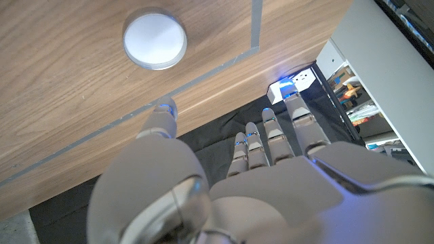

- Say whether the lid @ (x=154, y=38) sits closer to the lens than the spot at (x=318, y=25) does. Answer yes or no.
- Yes.
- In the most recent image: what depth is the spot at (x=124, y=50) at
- About 196 mm.
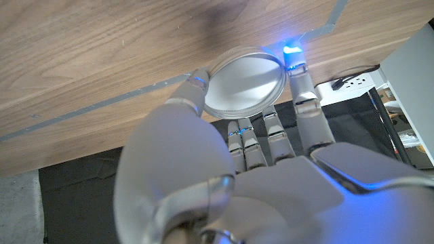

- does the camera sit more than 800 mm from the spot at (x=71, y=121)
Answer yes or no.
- No.
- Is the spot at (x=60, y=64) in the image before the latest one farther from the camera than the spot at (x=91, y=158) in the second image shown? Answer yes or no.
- No.
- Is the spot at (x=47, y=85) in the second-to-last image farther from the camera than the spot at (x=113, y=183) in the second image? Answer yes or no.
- No.
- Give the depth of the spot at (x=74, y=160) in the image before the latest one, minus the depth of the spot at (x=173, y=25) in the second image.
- 221 mm.
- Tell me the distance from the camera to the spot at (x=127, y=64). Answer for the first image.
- About 222 mm.
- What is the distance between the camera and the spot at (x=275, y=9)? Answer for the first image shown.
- About 229 mm.
